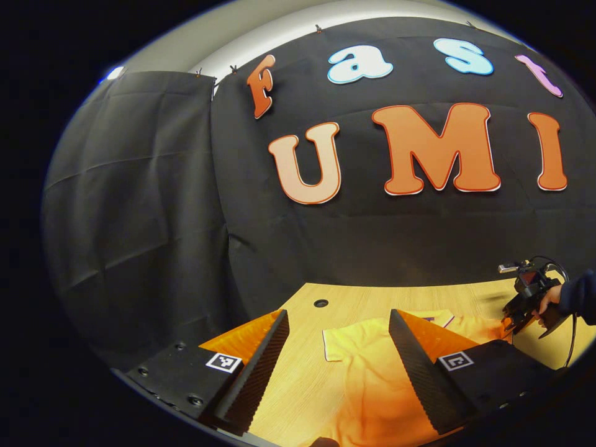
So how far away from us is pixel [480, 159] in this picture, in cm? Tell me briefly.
The distance from the camera to pixel [480, 159] is 35.2 cm.
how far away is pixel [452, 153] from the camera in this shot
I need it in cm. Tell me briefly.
The z-distance from the camera to pixel [452, 153] is 40.4 cm.
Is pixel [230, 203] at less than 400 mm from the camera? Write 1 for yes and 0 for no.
0
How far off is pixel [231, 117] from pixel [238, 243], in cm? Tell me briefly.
Between pixel [238, 243] and pixel [231, 117], the distance is 72.8 cm.
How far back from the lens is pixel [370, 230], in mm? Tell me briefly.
Looking through the camera, pixel [370, 230] is about 661 mm away.
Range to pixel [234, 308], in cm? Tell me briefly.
Pixel [234, 308] has a depth from the camera of 95.3 cm.
